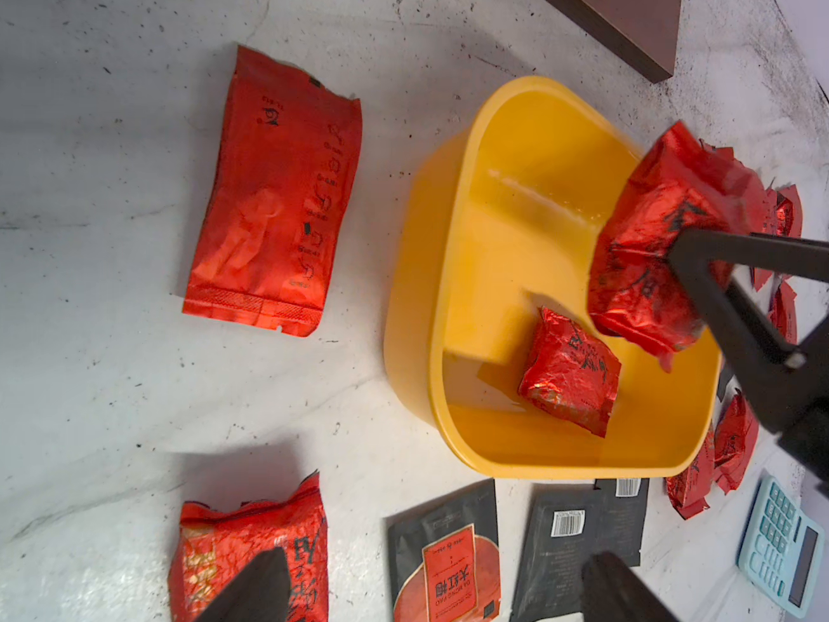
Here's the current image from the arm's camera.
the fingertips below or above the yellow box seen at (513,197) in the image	below
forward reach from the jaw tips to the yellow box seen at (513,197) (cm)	20
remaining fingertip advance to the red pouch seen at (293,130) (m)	0.13
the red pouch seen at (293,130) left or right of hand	left
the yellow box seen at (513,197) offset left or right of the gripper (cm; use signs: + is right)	4
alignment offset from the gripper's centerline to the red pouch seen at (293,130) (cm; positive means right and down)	-6, -8
